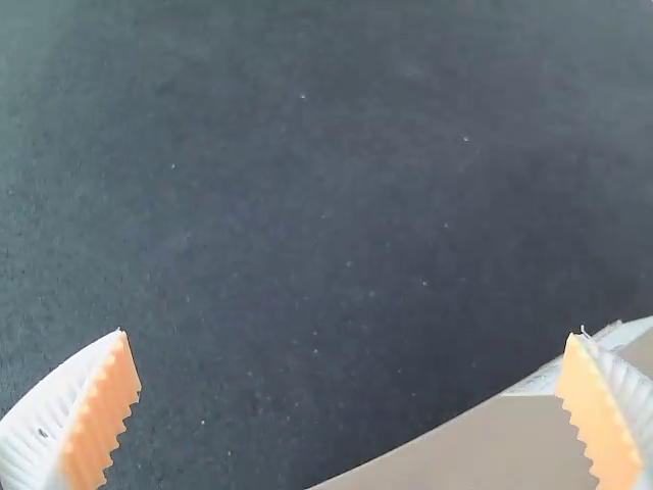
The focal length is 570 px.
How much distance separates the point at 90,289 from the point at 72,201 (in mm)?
67

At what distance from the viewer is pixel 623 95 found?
454 mm

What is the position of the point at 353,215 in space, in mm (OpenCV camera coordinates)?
(1, -25, 354)

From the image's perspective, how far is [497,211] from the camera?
370mm

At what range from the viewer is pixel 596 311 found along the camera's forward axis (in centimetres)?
34.7

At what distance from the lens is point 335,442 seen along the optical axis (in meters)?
0.29

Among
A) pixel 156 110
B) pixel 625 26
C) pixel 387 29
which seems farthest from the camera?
pixel 625 26

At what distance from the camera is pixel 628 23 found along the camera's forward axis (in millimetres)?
518

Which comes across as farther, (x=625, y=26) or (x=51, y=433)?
(x=625, y=26)

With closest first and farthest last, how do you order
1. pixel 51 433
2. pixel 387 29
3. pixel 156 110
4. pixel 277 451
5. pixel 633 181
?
1. pixel 51 433
2. pixel 277 451
3. pixel 156 110
4. pixel 633 181
5. pixel 387 29

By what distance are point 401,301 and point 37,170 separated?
269 mm

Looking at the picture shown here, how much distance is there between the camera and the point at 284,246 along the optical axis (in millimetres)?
338

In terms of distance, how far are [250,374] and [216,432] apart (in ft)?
0.13

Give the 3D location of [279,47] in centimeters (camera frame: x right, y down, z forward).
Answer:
(-5.7, -16.3, 41.4)

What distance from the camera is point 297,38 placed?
42.1cm

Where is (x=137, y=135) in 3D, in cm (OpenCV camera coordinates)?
(-15.0, -8.4, 36.1)

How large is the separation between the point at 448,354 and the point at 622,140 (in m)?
0.26

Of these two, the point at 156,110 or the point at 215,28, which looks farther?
the point at 215,28

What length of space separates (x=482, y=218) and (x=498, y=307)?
6.3 centimetres

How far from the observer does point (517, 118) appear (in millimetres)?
413

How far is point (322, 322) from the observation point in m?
0.32

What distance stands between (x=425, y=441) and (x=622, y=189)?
0.965ft

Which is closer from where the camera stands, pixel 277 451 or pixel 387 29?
pixel 277 451
